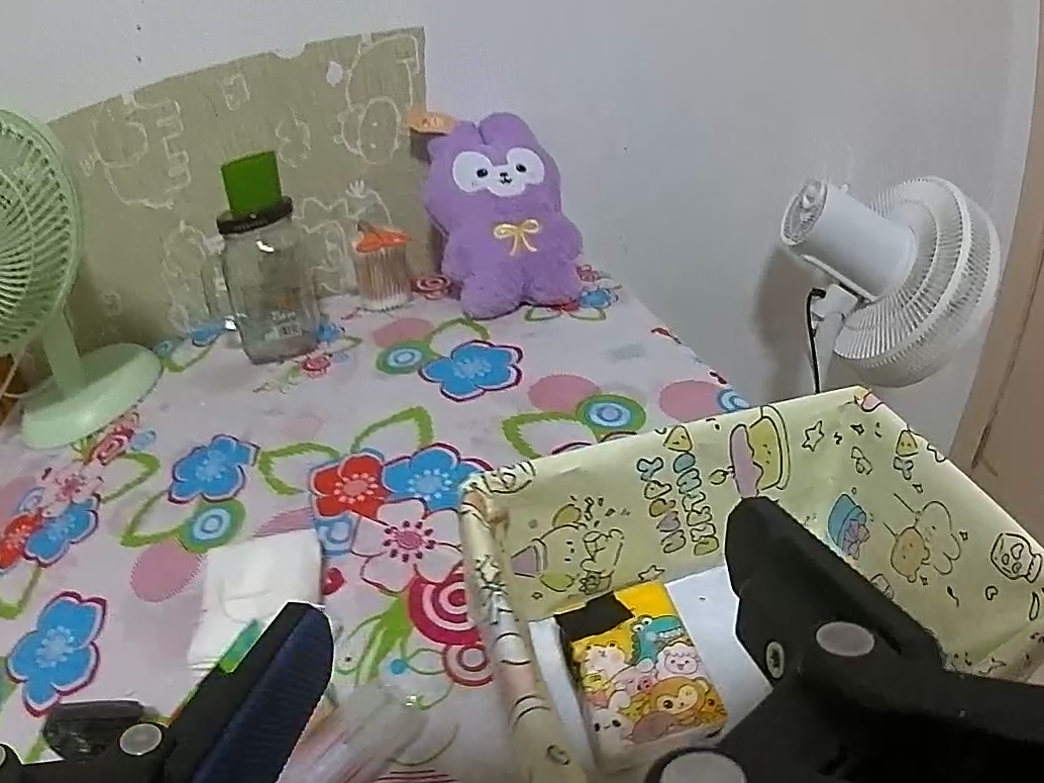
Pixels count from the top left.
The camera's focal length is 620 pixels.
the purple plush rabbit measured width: 11 cm
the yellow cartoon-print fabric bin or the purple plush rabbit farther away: the purple plush rabbit
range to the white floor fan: 66 cm
